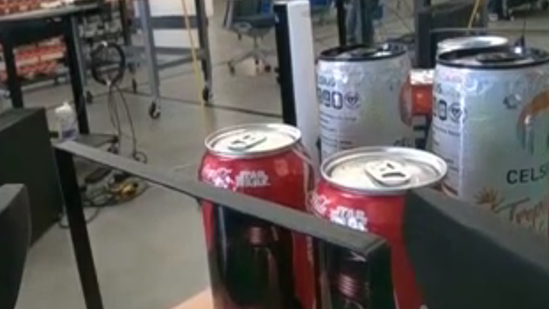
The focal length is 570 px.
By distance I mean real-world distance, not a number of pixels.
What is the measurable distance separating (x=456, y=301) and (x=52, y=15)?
3058 mm

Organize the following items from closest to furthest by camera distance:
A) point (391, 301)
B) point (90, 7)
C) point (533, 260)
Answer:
point (533, 260)
point (391, 301)
point (90, 7)

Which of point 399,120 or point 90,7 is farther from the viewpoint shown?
point 90,7

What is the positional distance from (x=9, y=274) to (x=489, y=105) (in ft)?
0.840

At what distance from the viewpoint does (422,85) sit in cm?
42.5

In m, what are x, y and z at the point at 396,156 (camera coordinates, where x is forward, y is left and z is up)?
(0.274, -0.053, 0.000)

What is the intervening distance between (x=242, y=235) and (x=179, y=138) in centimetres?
296.4

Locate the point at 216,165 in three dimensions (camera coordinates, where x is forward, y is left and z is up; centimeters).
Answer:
(30.8, 3.2, -0.5)

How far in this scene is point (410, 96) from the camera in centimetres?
37.6

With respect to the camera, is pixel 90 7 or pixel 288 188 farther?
pixel 90 7

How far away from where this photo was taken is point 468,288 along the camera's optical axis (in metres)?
0.095

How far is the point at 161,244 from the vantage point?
229.7 centimetres

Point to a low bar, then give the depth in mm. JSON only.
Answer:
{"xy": [212, 198], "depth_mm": 225}

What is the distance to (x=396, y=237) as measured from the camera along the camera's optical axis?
0.246 meters

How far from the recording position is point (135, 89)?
4268 millimetres

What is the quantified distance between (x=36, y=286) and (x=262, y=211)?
6.969 feet

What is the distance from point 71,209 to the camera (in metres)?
0.335

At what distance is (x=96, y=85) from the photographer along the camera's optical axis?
168.42 inches
